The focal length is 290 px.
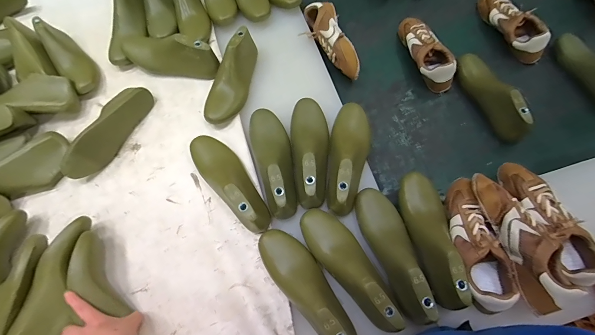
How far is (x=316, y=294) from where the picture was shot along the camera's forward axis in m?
0.462

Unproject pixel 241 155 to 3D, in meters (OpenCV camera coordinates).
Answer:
(-0.118, -0.025, 0.617)

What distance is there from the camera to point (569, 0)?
87.2 centimetres

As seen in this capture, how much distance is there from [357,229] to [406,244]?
89 mm

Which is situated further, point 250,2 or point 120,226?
point 250,2

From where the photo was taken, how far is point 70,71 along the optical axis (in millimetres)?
697

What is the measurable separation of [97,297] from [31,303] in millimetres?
112

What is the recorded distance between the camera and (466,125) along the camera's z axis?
688 millimetres

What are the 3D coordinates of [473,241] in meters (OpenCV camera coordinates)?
(0.295, 0.124, 0.490)

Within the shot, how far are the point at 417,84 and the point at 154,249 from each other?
70.3 centimetres

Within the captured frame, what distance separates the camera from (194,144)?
0.613 meters

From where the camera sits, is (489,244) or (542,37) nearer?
(489,244)

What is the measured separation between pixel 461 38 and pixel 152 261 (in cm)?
95.5

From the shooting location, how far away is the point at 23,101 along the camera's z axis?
0.617m

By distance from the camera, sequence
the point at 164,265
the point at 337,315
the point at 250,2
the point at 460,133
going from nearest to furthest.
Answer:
the point at 337,315, the point at 164,265, the point at 460,133, the point at 250,2

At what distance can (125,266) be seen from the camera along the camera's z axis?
563 mm

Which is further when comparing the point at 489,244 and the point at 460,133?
the point at 460,133

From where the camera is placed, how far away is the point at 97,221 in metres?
0.592

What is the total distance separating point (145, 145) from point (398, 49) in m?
0.674

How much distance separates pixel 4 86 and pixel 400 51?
991 mm

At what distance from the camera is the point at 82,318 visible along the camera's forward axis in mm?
466

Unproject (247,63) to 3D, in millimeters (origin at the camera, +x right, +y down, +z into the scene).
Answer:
(-113, -238, 671)

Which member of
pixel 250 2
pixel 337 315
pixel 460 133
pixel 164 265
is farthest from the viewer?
pixel 250 2
